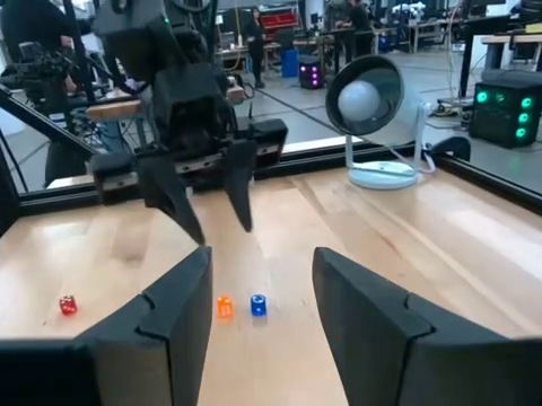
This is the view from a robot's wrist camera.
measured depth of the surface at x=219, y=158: 0.33 m
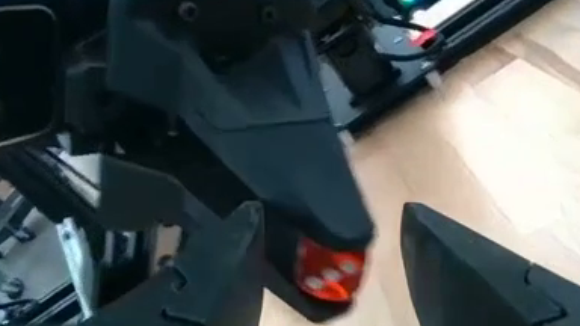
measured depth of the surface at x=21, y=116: 0.14 m
